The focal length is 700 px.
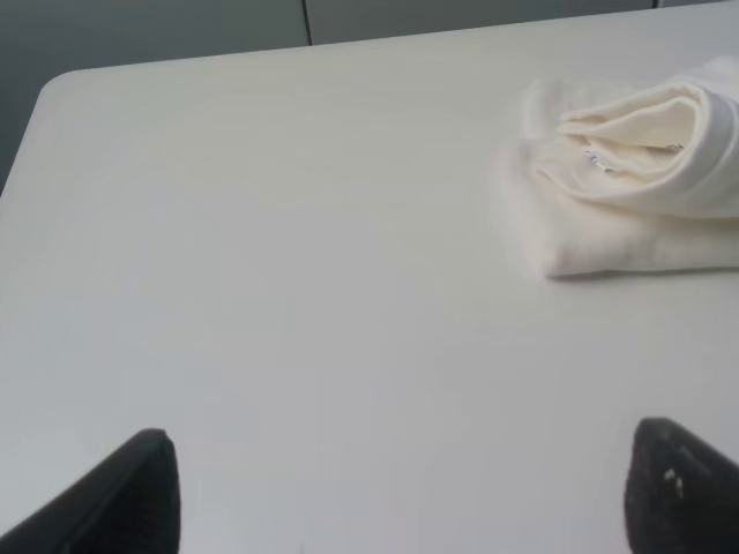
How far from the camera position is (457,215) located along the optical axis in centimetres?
51.7

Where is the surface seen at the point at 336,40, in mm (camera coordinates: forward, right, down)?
(750, -34, -247)

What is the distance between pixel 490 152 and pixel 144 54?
0.418 m

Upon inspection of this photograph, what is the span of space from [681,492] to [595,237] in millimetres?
387

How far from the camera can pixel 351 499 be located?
0.383m

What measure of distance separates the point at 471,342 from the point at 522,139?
0.201 meters

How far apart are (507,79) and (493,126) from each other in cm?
6.5

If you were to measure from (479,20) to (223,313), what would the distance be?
445mm

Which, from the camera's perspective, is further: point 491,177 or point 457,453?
point 491,177

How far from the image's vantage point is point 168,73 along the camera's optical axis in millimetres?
653

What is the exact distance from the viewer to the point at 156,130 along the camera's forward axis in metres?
0.600

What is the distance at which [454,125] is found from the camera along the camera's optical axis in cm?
58.3

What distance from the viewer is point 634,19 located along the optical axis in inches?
26.16

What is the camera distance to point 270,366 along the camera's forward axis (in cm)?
44.0

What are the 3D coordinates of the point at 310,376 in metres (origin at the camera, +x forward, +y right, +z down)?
(0.434, -0.036, 0.064)

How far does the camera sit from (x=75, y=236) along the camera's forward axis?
1.721ft

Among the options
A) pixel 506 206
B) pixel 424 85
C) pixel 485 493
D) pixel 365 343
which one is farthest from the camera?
pixel 424 85

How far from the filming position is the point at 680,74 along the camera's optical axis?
0.586m

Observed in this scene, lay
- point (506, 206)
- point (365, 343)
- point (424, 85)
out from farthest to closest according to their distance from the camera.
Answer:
point (424, 85), point (506, 206), point (365, 343)

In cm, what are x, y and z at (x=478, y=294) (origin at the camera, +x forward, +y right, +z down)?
(46.8, 7.4, 1.4)

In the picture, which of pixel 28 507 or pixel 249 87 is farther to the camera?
pixel 249 87

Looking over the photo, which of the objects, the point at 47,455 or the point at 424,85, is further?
the point at 424,85

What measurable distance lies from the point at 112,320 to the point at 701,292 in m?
0.387
